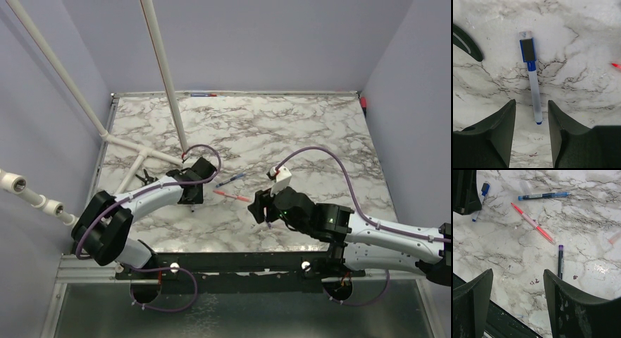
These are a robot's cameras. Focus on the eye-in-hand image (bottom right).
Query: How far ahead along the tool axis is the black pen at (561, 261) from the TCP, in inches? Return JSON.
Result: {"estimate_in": 3.5}
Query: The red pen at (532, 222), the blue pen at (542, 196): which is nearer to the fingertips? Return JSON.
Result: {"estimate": "red pen"}
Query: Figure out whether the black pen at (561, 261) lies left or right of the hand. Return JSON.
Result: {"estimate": "right"}
